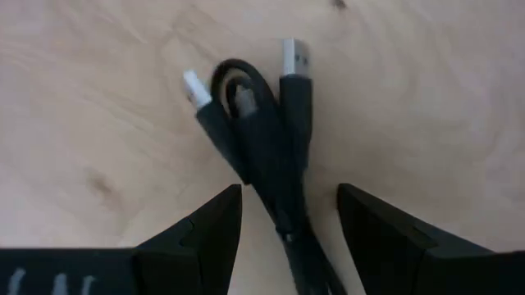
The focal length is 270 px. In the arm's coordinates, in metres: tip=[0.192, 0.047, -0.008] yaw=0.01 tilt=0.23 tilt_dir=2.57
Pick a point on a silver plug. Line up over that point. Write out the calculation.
Silver plug: at (296, 54)
Where the gripper would land: (289, 193)
Offset right in the picture ≈ 0.002 m
Offset up in the picture ≈ 0.055 m
Picture right, in the arm's axes = (cos(yaw), sin(yaw)) = (cos(0.01), sin(0.01)) = (1.000, 0.010)
Picture up, in the arm's axes = (-sin(yaw), cos(yaw)) = (-0.010, 1.000)
Move = offset right × picture right + offset up × picture up = 0.002 × (1.000, 0.010) + 0.055 × (-0.010, 1.000) = (0.001, 0.055) m
New position = tip + move = (0.192, 0.047) + (0.001, 0.055) = (0.193, 0.102) m
Distance to move = √(0.001² + 0.055²) = 0.055 m
Lined up before moving (within 0.02 m)? 0.055 ≥ 0.02, so no
